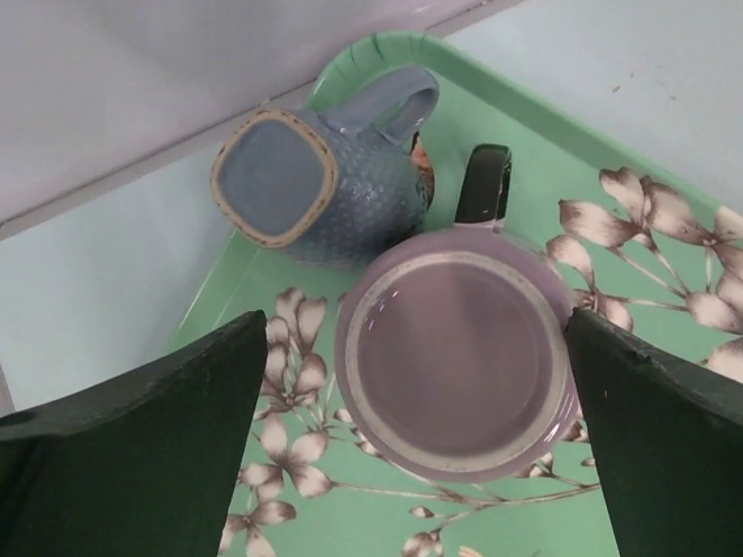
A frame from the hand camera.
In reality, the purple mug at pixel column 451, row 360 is 7.8 centimetres wide.
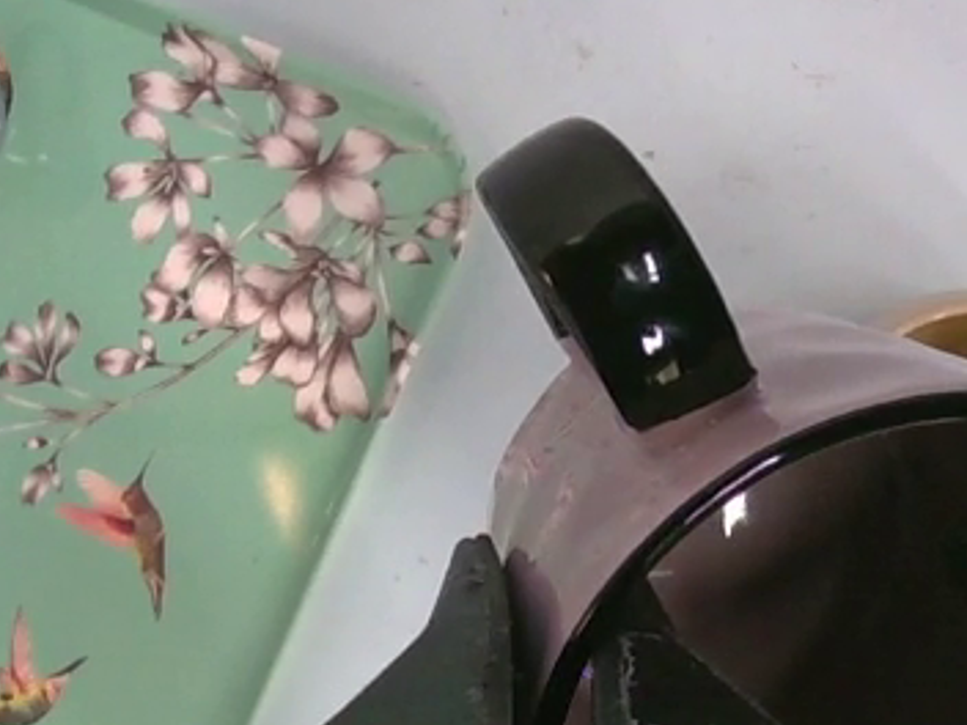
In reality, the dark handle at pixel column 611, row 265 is 1.6 centimetres wide.
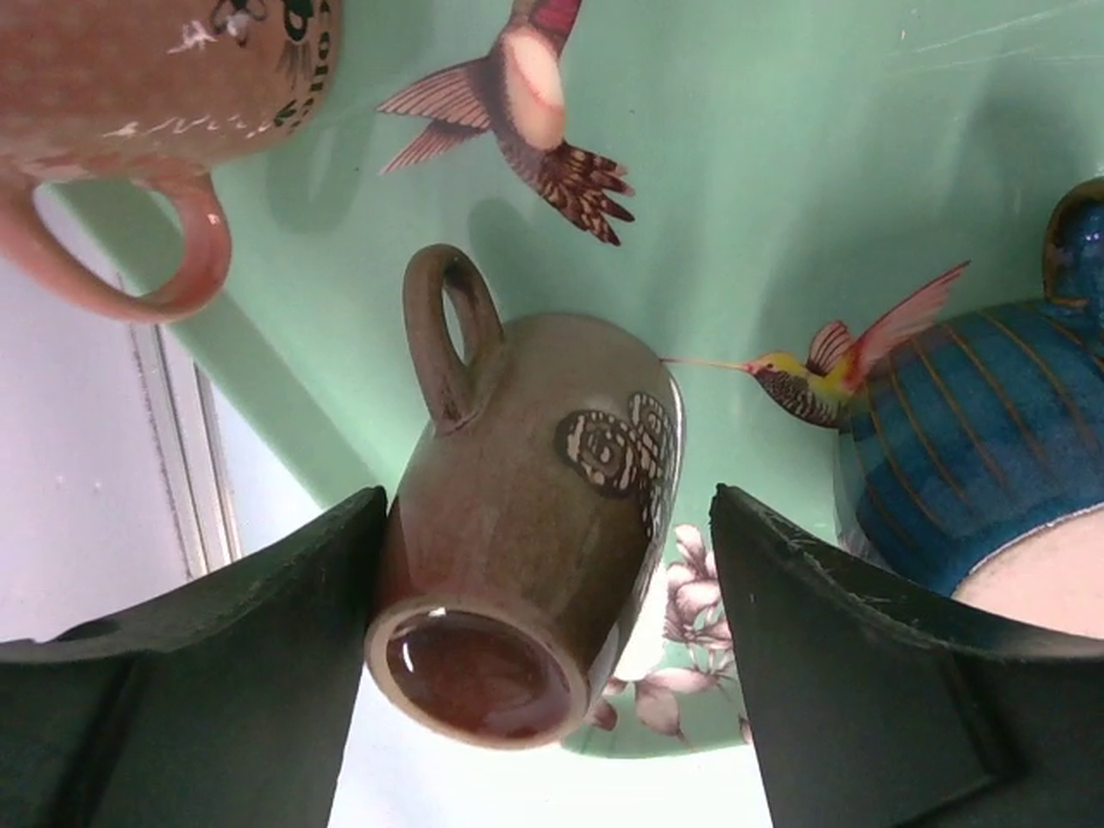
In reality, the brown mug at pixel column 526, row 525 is 5.6 centimetres wide.
